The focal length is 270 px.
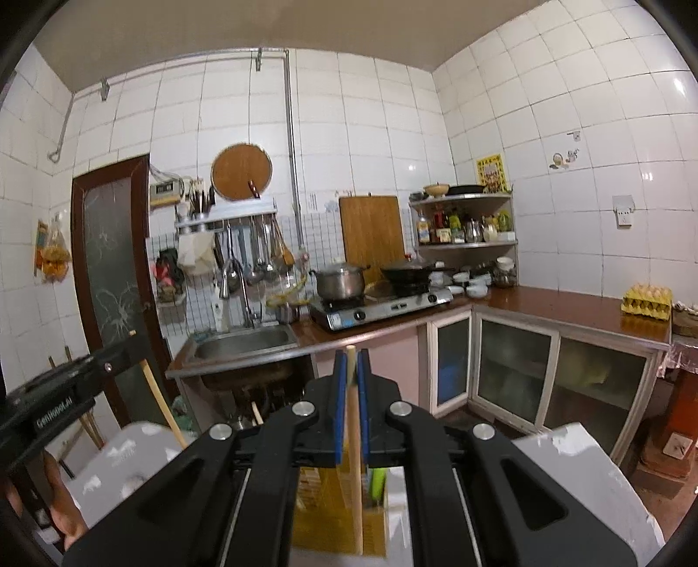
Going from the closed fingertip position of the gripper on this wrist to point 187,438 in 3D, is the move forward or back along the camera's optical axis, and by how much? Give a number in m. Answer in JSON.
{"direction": "forward", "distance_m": 0.340}

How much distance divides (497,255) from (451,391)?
1017 millimetres

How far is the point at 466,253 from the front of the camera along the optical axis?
76.18 inches

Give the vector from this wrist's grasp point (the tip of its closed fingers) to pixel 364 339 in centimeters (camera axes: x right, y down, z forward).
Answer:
(6.2, 19.3, 100.6)

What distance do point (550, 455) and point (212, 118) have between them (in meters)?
2.078

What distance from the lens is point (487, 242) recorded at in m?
1.580

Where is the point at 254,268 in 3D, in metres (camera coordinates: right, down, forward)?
(-0.534, -0.100, 1.431)

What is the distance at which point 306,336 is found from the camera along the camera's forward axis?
3.906 ft

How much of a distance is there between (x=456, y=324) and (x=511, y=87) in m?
1.699

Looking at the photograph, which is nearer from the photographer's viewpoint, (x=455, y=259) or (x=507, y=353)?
(x=507, y=353)

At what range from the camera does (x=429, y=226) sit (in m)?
1.828

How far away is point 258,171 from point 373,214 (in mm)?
785

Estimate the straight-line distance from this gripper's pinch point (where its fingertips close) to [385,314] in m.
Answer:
1.141

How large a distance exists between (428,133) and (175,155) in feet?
6.173

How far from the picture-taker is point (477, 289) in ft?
4.934

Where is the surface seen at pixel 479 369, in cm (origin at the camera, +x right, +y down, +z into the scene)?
(76.6, 49.3, 140.6)

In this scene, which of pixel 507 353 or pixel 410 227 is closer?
pixel 507 353

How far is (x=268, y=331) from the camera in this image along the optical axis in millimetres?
1325

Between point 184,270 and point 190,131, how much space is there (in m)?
0.884

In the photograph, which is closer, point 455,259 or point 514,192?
point 514,192

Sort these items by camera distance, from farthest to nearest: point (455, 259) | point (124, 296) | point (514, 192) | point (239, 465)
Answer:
point (455, 259), point (514, 192), point (124, 296), point (239, 465)

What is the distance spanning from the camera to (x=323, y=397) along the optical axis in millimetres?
90

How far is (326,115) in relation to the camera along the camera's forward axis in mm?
1567

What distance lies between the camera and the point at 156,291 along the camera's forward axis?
1286 mm

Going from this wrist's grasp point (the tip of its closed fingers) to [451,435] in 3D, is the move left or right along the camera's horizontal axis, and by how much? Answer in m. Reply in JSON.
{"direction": "right", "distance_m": 0.030}

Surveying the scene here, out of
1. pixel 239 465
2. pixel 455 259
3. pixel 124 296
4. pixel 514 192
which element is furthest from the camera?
pixel 455 259

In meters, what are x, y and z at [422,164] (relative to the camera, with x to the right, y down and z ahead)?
(0.558, -0.946, 1.881)
